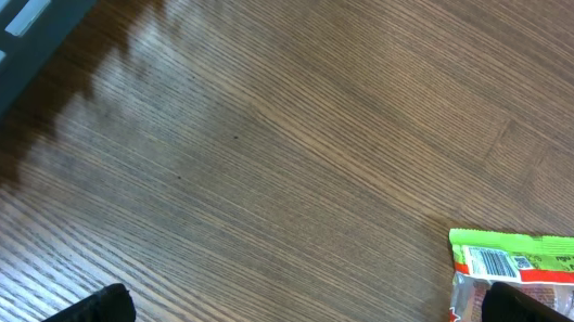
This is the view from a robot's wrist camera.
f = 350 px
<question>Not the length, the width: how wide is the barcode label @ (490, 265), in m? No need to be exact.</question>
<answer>0.02 meters</answer>
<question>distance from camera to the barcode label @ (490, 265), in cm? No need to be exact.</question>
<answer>25 centimeters</answer>
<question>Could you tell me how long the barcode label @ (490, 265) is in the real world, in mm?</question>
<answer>36 millimeters</answer>
